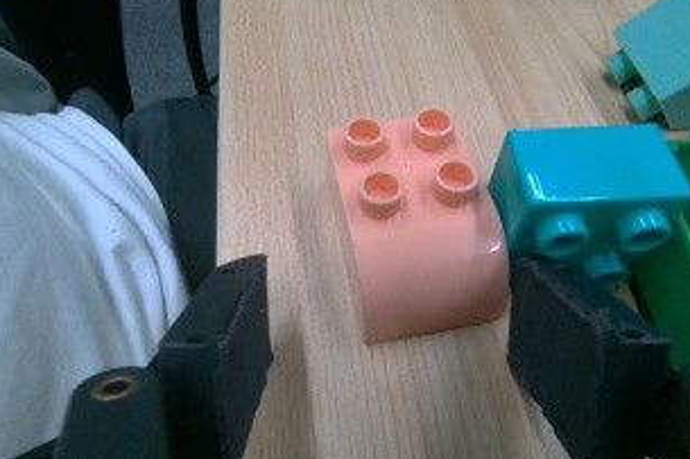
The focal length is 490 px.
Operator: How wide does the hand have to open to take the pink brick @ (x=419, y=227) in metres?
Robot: 0.031 m.
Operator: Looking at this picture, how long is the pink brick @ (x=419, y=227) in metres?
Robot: 0.051 m.
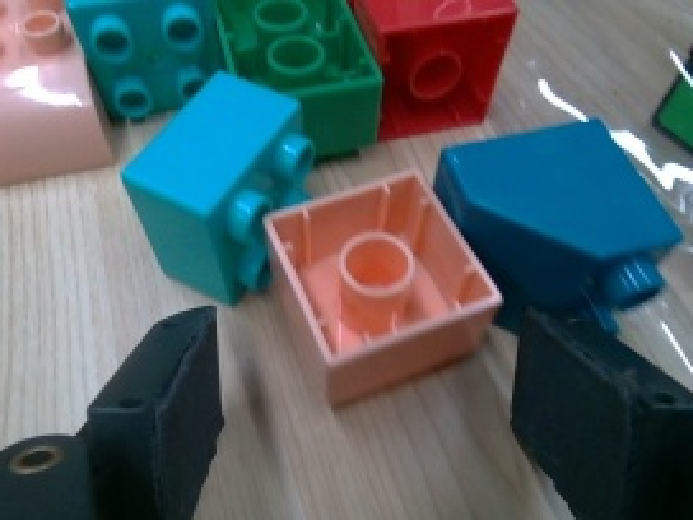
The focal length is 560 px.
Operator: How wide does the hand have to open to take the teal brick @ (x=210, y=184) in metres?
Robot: 0.026 m.
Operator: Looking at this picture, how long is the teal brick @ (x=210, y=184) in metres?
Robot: 0.043 m.
